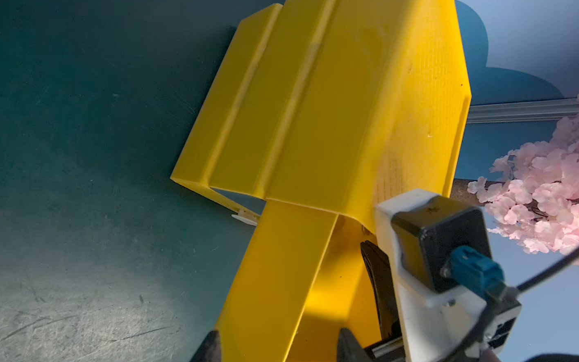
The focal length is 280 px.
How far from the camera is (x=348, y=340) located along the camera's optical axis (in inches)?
3.45

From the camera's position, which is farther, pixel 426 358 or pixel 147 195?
pixel 147 195

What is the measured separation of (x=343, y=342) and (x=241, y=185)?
5.50 inches

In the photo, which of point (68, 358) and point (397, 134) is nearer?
point (397, 134)

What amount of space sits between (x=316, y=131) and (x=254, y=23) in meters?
0.180

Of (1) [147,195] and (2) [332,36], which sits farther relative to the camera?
(1) [147,195]

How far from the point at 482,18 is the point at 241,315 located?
1.988 feet

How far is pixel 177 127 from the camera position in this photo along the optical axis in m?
0.292

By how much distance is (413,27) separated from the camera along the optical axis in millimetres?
172

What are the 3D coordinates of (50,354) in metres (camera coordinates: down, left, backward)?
(0.140, 0.207, -0.234)

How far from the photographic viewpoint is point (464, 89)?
0.928 ft

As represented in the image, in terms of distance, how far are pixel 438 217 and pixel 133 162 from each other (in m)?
0.261

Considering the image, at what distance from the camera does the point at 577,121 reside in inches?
20.36

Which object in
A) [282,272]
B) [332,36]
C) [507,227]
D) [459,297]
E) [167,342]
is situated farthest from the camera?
[507,227]

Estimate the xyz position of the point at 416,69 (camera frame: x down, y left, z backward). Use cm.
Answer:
(-6.9, -8.3, -18.2)

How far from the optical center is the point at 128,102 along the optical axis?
0.833 ft

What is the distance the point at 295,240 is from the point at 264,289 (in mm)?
33

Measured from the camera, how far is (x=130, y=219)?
0.881 ft

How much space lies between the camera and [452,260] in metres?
0.126

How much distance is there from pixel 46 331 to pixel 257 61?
0.291 meters

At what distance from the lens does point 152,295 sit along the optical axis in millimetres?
295

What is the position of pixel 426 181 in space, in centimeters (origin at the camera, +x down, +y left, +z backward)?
(0.0, -11.2, -22.9)

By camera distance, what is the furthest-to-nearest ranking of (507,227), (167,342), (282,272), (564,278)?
(564,278)
(507,227)
(167,342)
(282,272)
